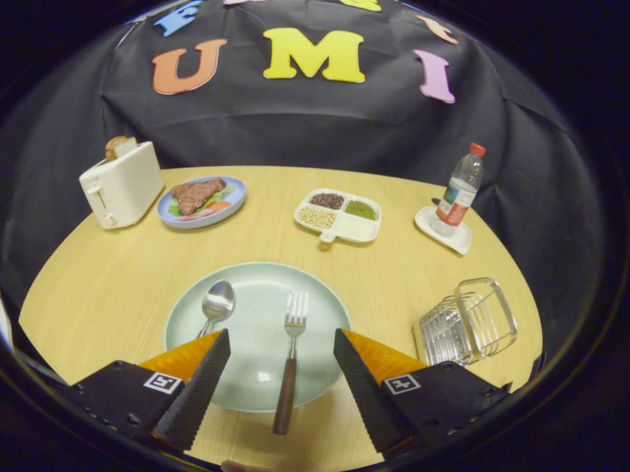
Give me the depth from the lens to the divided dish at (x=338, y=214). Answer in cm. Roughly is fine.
Around 39 cm

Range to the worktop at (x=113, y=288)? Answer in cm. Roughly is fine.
Around 20 cm

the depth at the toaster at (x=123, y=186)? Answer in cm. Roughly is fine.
Around 26 cm

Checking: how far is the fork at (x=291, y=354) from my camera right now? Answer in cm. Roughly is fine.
Around 18 cm

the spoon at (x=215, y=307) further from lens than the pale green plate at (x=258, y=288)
No

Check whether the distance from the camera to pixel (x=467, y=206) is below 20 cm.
No

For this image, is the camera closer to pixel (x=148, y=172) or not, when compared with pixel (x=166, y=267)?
No

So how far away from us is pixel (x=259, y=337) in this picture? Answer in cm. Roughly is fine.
Around 20 cm

